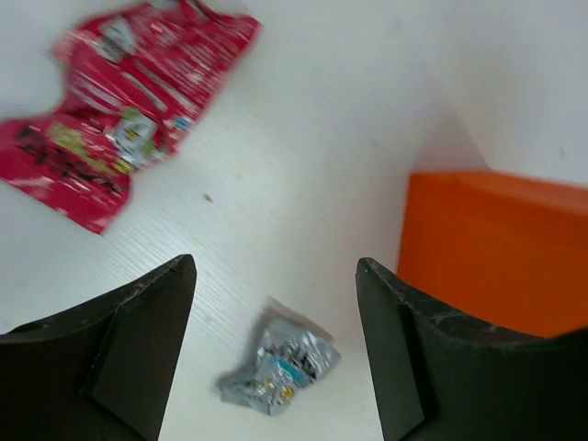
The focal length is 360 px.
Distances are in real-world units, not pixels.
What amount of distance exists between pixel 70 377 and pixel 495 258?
269 mm

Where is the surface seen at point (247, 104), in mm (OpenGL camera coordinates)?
(-29, 89, -268)

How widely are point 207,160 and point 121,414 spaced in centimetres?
20.6

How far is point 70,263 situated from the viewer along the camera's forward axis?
0.254m

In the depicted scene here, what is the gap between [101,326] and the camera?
0.078 m

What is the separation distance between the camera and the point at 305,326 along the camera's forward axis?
344 mm

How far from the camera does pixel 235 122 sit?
0.882 ft

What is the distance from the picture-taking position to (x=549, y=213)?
8.73 inches

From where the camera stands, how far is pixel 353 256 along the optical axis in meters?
0.345

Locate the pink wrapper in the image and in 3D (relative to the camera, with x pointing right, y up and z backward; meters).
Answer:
(129, 101), at (-0.100, 0.078, -0.227)

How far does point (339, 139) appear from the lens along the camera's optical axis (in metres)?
0.304

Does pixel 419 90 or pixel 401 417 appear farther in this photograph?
pixel 419 90

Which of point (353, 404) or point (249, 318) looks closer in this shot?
point (249, 318)

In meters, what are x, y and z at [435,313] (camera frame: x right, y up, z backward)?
(0.035, -0.021, -0.085)

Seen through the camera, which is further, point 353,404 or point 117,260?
point 353,404

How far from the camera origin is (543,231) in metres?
0.225

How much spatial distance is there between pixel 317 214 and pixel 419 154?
0.116 m

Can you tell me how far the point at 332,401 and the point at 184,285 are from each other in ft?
1.037
